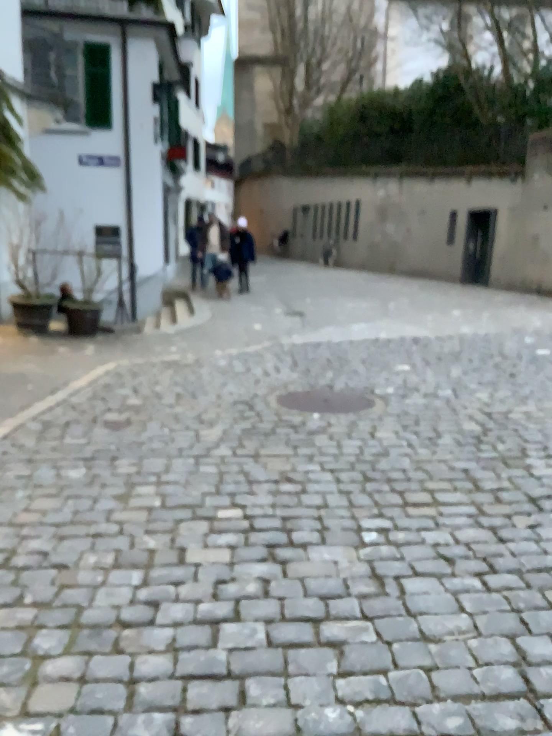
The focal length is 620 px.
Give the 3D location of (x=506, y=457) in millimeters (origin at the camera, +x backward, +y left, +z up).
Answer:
(-3529, -1317, -554)

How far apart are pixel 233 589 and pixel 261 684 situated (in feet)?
1.58

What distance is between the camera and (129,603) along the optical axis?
2139 millimetres

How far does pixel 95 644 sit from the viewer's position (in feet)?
6.34

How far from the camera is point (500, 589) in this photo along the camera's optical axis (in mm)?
2230

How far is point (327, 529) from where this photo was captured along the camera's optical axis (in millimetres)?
2707

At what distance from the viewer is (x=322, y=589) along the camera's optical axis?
2240 mm

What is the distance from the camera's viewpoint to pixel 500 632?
200cm

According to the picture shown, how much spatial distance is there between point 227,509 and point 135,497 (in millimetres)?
465

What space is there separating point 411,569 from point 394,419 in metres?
2.00

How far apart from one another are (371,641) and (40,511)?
164 cm

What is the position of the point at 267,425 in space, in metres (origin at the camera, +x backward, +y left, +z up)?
(-4.13, 0.05, -0.44)

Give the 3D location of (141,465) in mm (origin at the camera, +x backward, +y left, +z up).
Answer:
(-3395, 734, -580)

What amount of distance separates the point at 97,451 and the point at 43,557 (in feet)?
4.02

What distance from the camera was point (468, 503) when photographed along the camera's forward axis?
2.94 metres

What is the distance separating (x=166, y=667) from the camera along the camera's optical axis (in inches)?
72.3

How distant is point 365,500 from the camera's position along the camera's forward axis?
9.83 feet

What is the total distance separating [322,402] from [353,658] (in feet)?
9.54
